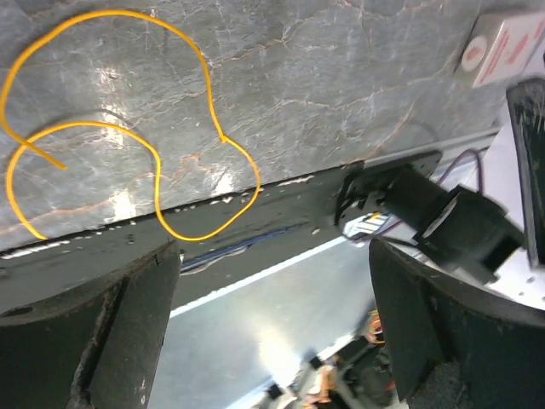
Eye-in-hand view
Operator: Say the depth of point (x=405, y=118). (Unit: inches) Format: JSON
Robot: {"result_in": 14.4}
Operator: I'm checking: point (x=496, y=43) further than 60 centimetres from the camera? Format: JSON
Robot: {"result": false}
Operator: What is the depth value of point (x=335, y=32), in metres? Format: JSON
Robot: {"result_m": 0.235}
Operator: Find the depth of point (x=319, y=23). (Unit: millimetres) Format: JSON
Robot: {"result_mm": 222}
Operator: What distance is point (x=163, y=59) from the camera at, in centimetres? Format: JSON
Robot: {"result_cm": 17.5}
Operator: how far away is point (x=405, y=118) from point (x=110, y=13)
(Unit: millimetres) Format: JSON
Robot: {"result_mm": 306}
